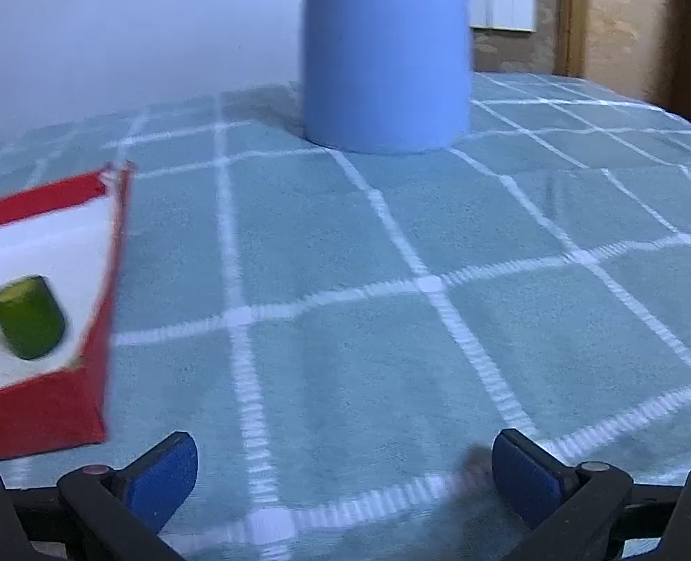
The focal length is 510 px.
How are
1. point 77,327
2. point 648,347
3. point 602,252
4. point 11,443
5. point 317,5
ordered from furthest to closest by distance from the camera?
1. point 317,5
2. point 602,252
3. point 77,327
4. point 648,347
5. point 11,443

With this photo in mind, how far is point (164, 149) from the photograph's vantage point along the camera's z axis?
437mm

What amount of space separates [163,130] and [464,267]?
1.217 feet

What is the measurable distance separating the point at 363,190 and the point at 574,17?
0.771 meters

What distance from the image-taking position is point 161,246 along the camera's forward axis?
28.5 cm

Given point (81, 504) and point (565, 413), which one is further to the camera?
point (565, 413)

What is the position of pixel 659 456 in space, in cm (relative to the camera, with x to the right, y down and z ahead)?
(10.4, 5.6, 14.2)

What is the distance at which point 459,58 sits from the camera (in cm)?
38.6

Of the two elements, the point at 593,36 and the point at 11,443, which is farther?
the point at 593,36

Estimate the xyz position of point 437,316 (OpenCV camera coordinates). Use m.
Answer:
(0.039, 0.015, 0.220)

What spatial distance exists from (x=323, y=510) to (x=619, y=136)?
0.463 meters

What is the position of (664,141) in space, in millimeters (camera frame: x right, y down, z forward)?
(322, -147, 446)

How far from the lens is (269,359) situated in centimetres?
20.1

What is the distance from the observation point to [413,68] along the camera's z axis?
1.212 feet

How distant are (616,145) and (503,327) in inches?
12.30

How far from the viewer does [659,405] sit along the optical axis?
0.164m

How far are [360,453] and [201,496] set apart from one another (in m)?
0.053

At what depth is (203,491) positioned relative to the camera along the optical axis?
149 millimetres

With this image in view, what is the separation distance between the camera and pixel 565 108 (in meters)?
0.531

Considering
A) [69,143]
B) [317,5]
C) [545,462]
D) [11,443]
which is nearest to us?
[545,462]

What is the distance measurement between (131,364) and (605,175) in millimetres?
340

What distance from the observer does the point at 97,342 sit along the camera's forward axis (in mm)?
171
